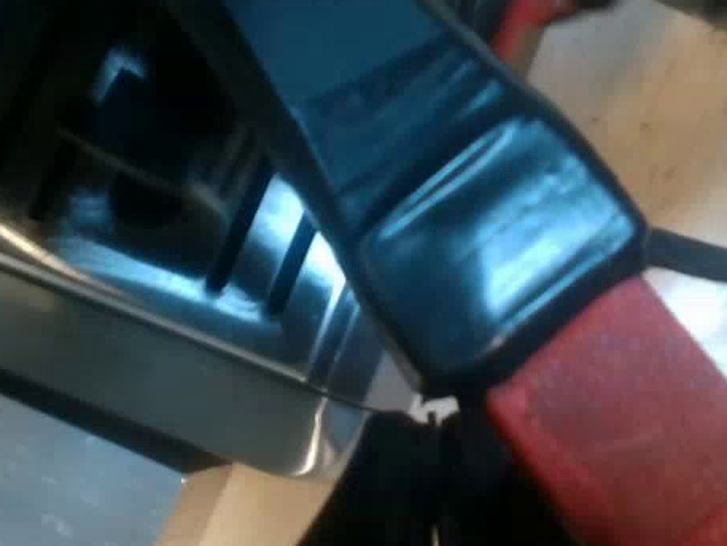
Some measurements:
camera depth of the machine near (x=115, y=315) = 23.3 centimeters
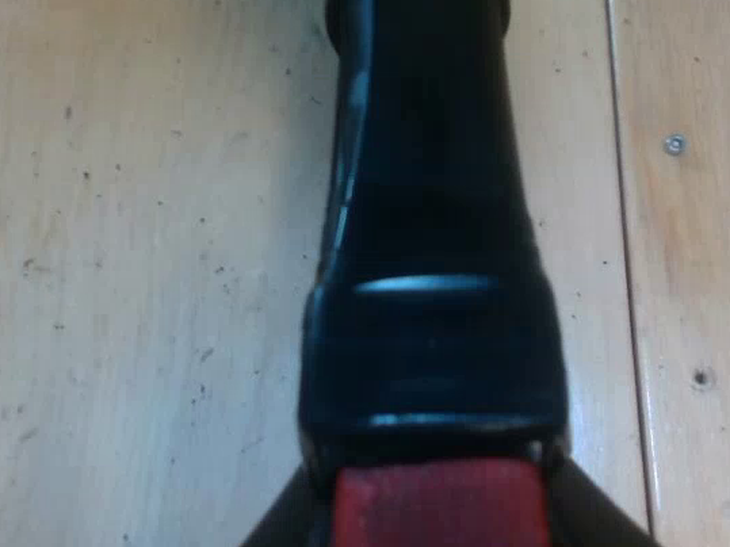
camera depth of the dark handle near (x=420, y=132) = 10.2 centimeters
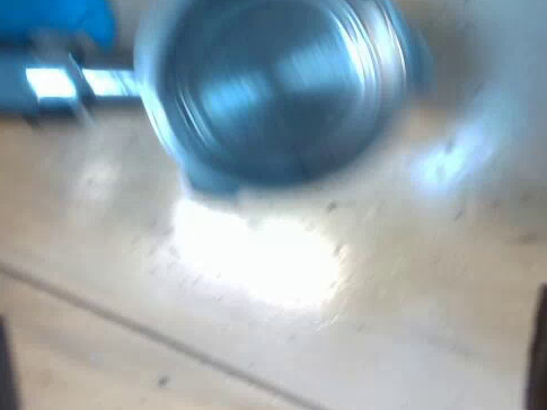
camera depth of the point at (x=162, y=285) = 30.1 centimeters
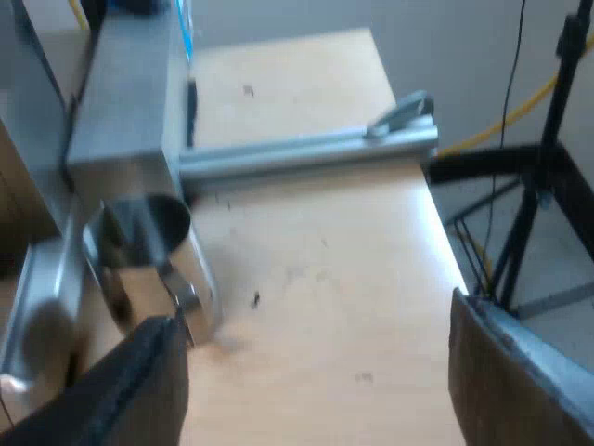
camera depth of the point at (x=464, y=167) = 162.6 centimeters
